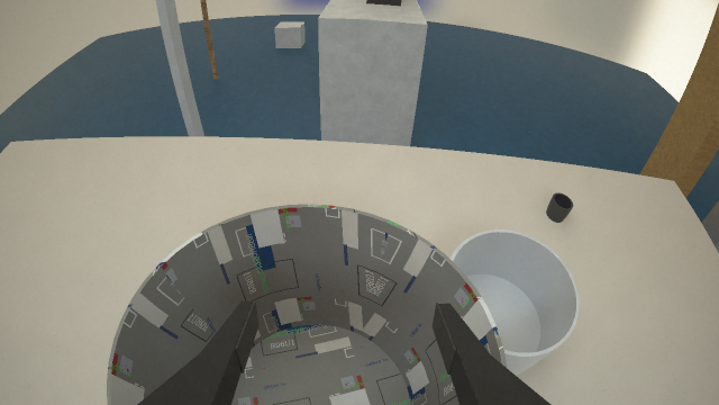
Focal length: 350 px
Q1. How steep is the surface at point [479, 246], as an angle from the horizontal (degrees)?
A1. 89

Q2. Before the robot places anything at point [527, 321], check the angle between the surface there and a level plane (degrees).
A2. 0

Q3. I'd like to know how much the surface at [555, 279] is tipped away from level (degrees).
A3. 89

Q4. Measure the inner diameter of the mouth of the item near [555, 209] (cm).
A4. 3.0

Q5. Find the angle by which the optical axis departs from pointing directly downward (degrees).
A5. 45

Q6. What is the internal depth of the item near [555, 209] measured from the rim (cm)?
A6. 2.8

